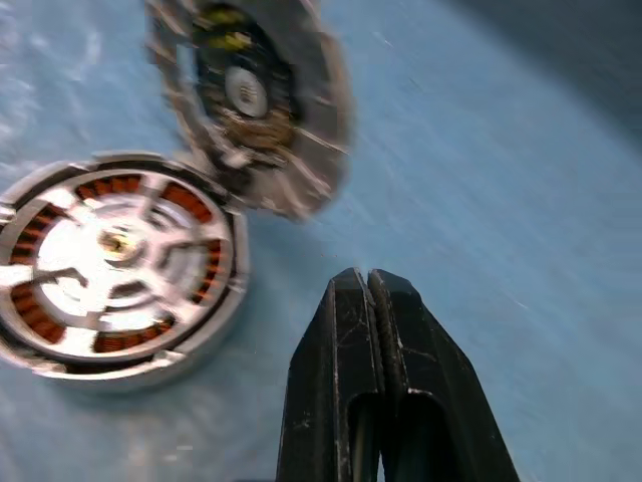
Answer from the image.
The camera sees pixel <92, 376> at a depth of 12.8 cm.
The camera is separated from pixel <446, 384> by 6.2 cm.
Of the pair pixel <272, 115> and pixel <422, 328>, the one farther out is pixel <272, 115>.
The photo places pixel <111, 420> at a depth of 15.0 cm.
